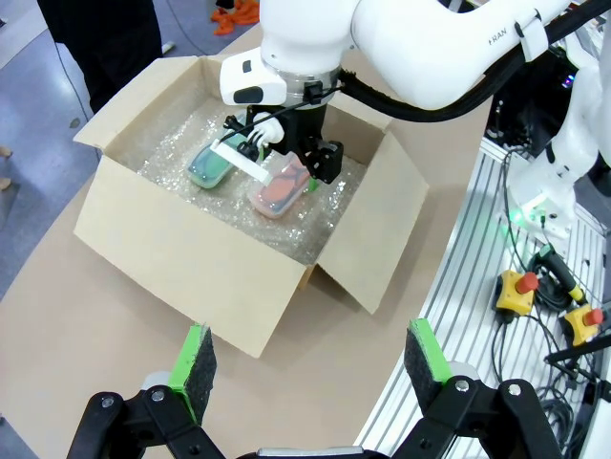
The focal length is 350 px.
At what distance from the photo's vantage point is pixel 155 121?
51.8 centimetres

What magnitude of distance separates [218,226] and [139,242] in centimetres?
11.6

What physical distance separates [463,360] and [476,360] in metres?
0.033

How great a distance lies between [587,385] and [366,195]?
794 millimetres

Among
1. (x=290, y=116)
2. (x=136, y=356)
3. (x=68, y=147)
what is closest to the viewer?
(x=290, y=116)

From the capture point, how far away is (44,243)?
46.9cm

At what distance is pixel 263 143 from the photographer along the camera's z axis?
0.367m

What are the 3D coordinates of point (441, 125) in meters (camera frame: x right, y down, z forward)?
(0.285, -0.227, 0.661)

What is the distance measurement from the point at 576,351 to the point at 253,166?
0.664 m

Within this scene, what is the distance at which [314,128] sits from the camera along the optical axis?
0.407 metres

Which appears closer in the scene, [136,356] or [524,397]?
[524,397]

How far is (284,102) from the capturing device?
344 millimetres

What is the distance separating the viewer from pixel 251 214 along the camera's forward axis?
1.709ft

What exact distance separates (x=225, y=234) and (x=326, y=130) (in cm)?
27.0

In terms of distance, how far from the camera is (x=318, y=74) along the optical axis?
1.037ft

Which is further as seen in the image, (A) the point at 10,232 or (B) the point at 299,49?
(A) the point at 10,232

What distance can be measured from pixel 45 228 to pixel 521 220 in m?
1.949

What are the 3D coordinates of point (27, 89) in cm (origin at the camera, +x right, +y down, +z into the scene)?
(-204.1, -106.6, 178.2)

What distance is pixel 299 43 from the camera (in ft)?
0.906

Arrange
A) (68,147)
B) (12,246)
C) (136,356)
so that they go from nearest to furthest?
(136,356), (12,246), (68,147)

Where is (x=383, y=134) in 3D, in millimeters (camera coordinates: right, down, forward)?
(121, -156, 513)

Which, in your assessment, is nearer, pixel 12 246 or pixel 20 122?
pixel 12 246

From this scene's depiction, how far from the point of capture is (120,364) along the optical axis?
41.4 centimetres
